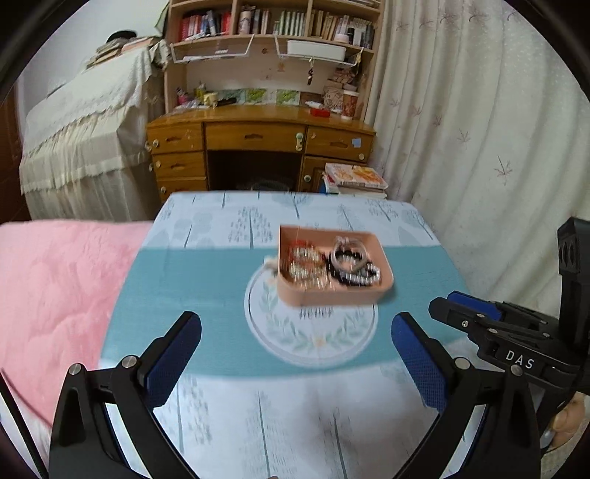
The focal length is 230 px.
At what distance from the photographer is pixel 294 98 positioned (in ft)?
4.230

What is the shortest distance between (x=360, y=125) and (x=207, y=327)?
1169 millimetres

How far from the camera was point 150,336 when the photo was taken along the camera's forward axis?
260 mm

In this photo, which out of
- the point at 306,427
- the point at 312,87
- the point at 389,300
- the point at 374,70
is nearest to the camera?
the point at 306,427

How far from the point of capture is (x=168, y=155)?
1006mm

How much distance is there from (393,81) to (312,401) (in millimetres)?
1232

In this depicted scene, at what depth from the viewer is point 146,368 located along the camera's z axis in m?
0.062

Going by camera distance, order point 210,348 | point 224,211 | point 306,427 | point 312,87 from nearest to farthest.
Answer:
1. point 306,427
2. point 210,348
3. point 224,211
4. point 312,87

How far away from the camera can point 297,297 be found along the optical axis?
30.8cm

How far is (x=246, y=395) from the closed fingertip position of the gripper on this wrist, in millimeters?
179

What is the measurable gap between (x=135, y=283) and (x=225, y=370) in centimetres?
22.0

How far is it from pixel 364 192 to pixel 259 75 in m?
1.082

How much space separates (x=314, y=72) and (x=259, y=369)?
62.93 inches

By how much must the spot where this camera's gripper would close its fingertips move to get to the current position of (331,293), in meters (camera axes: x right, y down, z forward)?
(0.052, 0.026, 0.174)

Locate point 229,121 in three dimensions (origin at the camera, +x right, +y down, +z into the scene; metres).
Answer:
(-0.304, -0.611, 0.925)

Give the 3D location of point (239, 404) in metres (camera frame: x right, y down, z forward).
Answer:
(-0.064, 0.183, 0.218)

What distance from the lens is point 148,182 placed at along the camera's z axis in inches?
44.73

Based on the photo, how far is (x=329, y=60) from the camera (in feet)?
2.891

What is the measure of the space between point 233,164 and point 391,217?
1.188 m

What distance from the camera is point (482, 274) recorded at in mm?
443

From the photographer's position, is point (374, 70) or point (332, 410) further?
point (374, 70)

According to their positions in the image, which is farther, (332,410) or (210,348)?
(210,348)

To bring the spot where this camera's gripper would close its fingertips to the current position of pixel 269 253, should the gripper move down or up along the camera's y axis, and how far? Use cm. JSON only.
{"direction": "up", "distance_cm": 2.8}

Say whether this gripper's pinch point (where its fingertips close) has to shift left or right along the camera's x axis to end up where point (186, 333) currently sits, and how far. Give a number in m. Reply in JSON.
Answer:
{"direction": "left", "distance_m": 0.049}

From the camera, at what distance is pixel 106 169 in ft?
2.926

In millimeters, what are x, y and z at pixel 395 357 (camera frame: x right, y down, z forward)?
(144, 154, 274)

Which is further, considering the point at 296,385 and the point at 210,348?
the point at 210,348
